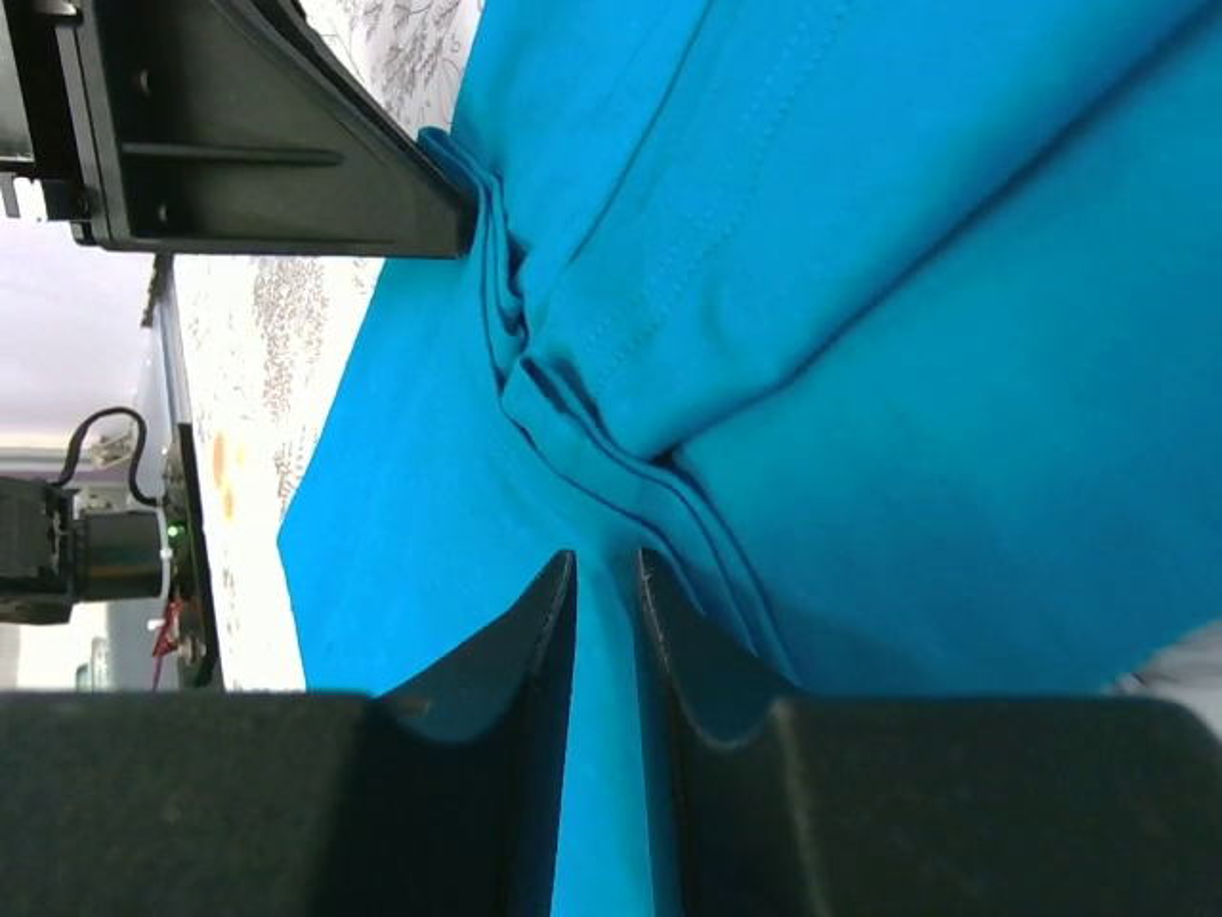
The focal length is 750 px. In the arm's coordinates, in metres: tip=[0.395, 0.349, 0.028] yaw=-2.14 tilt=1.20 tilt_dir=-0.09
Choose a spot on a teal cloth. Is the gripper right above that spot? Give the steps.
Teal cloth: at (850, 333)
Spot straight below the gripper: (618, 563)
Gap right in the picture ≈ 0.051 m
Gap up in the picture ≈ 0.036 m
Picture right, in the arm's axes = (cos(yaw), sin(yaw)) = (cos(-2.14), sin(-2.14)) = (-0.539, -0.842)
Picture up, in the arm's axes = (-sin(yaw), cos(yaw)) = (0.842, -0.539)
Move = gap right · picture right + gap up · picture up = 0.051 · (-0.539, -0.842) + 0.036 · (0.842, -0.539) = (0.003, -0.062) m
New position = tip + move = (0.395, 0.349) + (0.003, -0.062) = (0.398, 0.287) m
Length of the move = √(0.003² + (-0.062)²) = 0.062 m
Lined up (within 0.02 m)? 0.062 ≥ 0.02, so no
